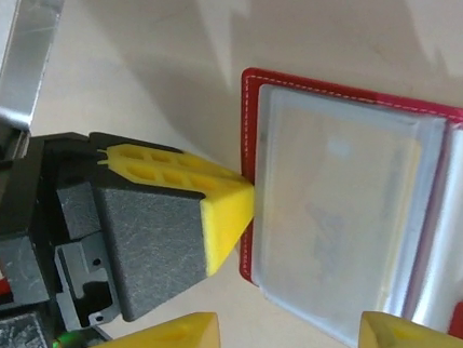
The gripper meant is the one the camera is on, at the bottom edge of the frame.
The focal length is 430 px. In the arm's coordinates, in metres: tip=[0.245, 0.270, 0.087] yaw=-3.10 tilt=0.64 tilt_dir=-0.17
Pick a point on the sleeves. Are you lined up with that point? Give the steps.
Sleeves: pixel (340, 203)
Spot straight below the gripper: (403, 228)
Error right in the image ≈ -0.024 m
Error up in the image ≈ 0.004 m
Image right, in the arm's axes = (cos(yaw), sin(yaw)) = (cos(-3.10), sin(-3.10)) = (-0.999, -0.042)
Image up, in the arm's axes = (-sin(yaw), cos(yaw)) = (0.042, -0.999)
Move = error right × image right + error up × image up = -0.024 × (-0.999, -0.042) + 0.004 × (0.042, -0.999) = (0.024, -0.003) m
New position = tip + move = (0.245, 0.270) + (0.024, -0.003) = (0.269, 0.267) m
Length of the move = √(0.024² + (-0.003)²) = 0.024 m
Lined up (within 0.02 m)? 0.024 ≥ 0.02, so no
